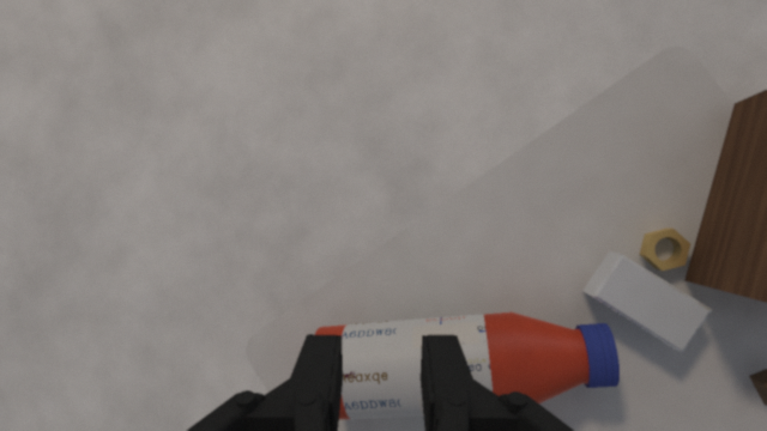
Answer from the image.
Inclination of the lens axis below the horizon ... 81°
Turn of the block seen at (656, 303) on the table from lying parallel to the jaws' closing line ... 32°
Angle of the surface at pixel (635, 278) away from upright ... 90°
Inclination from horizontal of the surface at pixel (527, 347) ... 35°
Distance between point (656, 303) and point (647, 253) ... 27 millimetres
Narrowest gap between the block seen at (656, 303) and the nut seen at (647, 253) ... 5 millimetres
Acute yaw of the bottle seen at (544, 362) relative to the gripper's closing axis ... 6°
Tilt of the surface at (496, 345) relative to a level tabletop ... 33°
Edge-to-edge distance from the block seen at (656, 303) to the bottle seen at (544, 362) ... 7 millimetres
